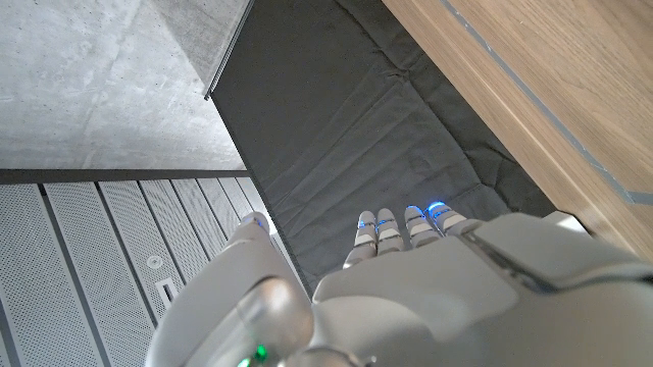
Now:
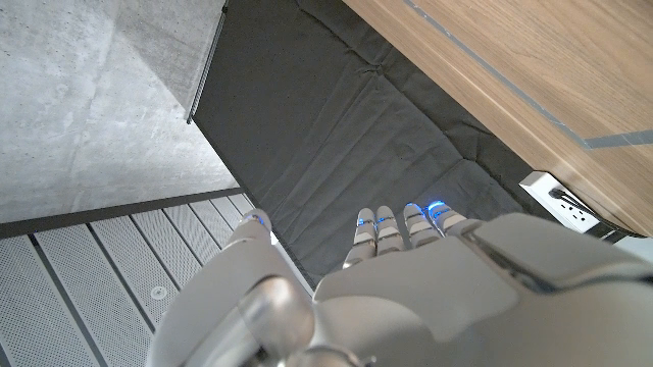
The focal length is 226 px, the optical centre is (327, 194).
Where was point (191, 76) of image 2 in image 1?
[214, 53]
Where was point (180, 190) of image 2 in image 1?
[189, 163]
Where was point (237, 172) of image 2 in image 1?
[246, 158]
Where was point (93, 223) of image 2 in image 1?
[101, 183]
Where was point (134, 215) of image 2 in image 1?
[141, 181]
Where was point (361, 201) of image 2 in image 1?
[367, 208]
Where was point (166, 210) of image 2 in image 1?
[174, 181]
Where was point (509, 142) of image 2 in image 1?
[535, 175]
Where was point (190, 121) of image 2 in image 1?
[208, 98]
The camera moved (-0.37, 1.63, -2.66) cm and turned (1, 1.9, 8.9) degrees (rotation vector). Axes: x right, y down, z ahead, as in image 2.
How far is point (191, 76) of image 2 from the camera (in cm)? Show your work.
Same point in image 1: (214, 53)
Lens distortion: small, but non-square pixels can throw off triangulation
Estimated depth ~ 121.1 cm
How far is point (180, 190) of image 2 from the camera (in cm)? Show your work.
Same point in image 1: (189, 163)
Lens distortion: small
Corrected for the turn = (189, 163) rotated by (-1, -1.9, -8.9) degrees = (176, 189)
Shift in x = 176 - 180 = -4 px, too small to triangulate
Estimated depth ~ 172.7 cm
